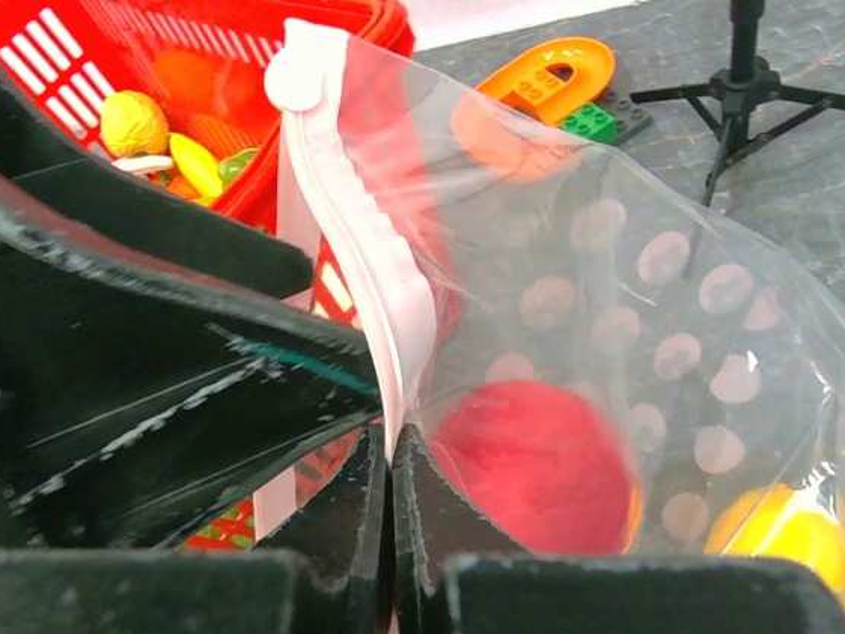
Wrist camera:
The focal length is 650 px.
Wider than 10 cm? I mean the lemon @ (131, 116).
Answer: No
